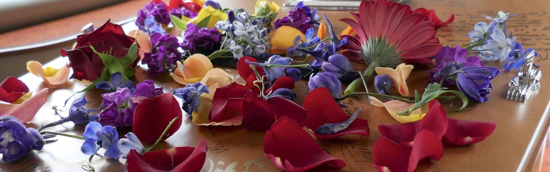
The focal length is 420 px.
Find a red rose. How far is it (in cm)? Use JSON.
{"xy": [101, 44], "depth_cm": 40.7}
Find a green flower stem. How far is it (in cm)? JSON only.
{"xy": [373, 95], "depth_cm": 33.7}
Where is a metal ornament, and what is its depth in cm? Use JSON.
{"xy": [524, 80], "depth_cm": 36.5}
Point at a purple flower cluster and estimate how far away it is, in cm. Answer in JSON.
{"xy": [125, 103], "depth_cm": 32.8}
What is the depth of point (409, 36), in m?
0.371
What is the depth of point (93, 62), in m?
0.398
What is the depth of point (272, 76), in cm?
37.1
